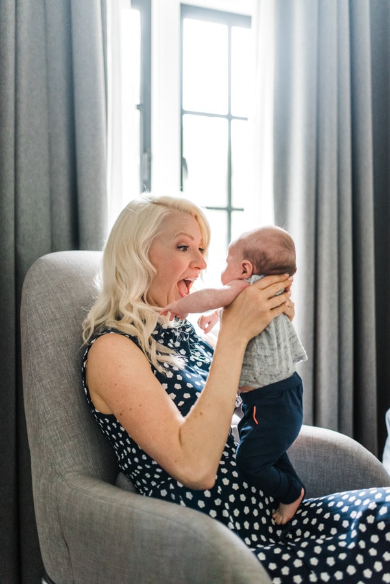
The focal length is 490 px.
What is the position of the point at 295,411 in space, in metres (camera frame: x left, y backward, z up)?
(-0.23, -1.12, -0.27)

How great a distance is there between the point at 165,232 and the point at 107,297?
225mm

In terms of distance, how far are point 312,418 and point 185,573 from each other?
1.33 m

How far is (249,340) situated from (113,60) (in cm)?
126

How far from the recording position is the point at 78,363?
4.02 ft

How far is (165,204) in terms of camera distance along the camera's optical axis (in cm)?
132

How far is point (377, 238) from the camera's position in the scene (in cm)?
225

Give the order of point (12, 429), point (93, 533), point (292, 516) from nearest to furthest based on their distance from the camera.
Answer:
point (93, 533), point (292, 516), point (12, 429)

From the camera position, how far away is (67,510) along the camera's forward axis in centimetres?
102

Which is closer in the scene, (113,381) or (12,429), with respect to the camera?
(113,381)

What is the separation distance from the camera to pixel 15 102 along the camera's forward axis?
5.41ft

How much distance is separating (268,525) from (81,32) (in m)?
1.63

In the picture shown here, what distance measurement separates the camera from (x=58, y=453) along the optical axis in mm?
1108

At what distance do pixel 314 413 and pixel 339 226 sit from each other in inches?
30.9

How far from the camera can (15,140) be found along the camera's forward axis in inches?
65.4

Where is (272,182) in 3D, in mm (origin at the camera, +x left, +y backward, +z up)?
(-324, -2051, 455)

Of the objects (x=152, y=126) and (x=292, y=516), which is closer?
(x=292, y=516)

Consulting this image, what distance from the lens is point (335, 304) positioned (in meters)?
2.02

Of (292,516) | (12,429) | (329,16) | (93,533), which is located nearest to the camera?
(93,533)

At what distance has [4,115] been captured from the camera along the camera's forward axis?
5.30 ft

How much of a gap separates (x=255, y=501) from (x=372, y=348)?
117 centimetres

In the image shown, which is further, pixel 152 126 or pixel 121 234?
pixel 152 126

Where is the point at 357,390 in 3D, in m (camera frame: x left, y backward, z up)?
(-0.70, -2.14, -0.43)
